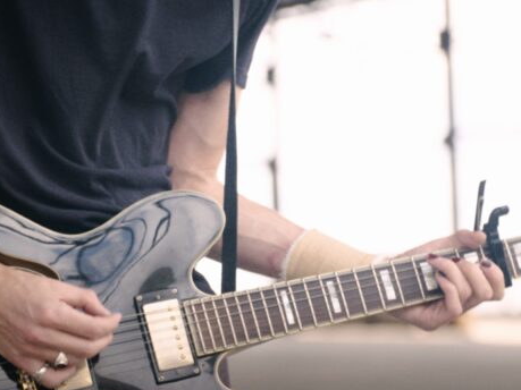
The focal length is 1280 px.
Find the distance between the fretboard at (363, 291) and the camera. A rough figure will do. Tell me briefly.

The distance between the lens and the fretboard at (363, 291) is 1.3 metres.

